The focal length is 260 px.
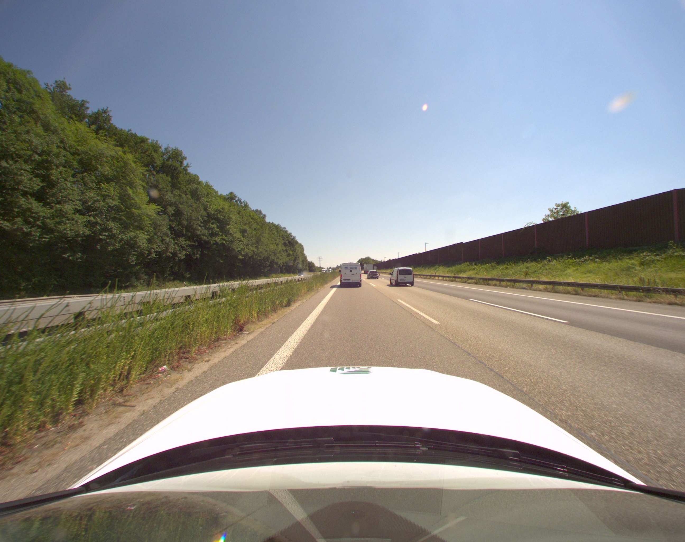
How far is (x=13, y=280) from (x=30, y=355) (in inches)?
1126

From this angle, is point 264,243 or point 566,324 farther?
point 264,243

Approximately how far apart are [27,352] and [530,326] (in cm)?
909

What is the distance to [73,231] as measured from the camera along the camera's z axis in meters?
20.3

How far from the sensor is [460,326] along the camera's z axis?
22.5ft

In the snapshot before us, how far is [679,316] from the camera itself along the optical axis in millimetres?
8184

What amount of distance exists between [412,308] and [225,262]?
52248 millimetres

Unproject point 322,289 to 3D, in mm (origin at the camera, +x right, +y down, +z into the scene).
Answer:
(-2125, 1674, 22207)

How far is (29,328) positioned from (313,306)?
28.9 ft

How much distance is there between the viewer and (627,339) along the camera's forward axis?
216 inches

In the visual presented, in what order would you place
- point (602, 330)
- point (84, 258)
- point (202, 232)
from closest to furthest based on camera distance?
point (602, 330) < point (84, 258) < point (202, 232)

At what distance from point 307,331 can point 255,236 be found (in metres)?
62.1

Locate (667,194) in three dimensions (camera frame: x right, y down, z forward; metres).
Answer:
(21.35, -4.92, 17.08)

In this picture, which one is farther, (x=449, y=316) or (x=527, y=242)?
(x=527, y=242)

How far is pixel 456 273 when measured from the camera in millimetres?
39408

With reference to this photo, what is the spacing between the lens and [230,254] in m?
49.5

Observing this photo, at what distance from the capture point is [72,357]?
297cm

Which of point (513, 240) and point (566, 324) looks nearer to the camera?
point (566, 324)

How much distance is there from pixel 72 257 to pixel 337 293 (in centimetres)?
2325

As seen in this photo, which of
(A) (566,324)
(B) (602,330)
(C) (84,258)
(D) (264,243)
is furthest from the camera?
(D) (264,243)

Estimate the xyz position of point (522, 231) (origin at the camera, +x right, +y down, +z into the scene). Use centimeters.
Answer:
(2117, -450, 3093)

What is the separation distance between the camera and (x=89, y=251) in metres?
31.2

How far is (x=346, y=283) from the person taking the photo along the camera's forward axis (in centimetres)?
2226
